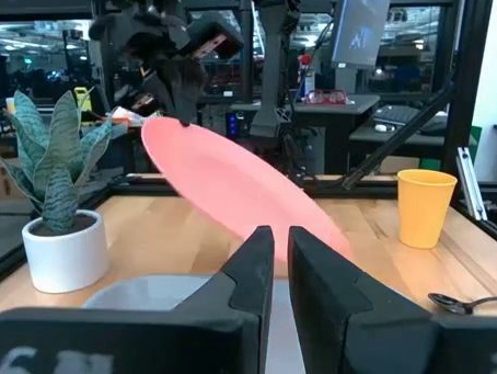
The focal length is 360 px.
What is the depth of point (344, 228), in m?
0.620
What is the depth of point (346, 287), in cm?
6.7
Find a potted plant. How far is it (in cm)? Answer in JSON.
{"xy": [65, 235], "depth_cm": 41.8}
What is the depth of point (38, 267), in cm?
41.4
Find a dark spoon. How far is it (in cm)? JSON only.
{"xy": [454, 306], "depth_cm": 39.9}
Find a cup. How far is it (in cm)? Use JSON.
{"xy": [425, 185], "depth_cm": 50.9}
